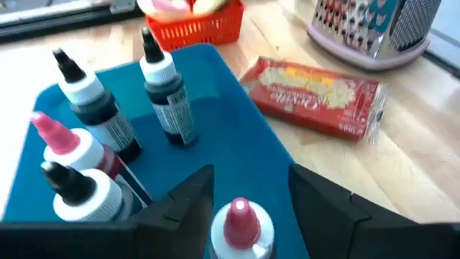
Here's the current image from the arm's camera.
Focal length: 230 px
If someone pokes the left side of the grater at (371, 32) from the camera's perspective, does it slide closer or farther with respect to the pink cap at (60, 137)? Answer: farther
Claim one: the pink cap at (60, 137) sits left of the grater at (371, 32). Claim two: the pink cap at (60, 137) sits right of the grater at (371, 32). Which claim is false, the second claim or the first claim? Answer: the second claim
Does the small bottle at (95, 107) appear somewhere other than right of the photo's centre? Answer: yes
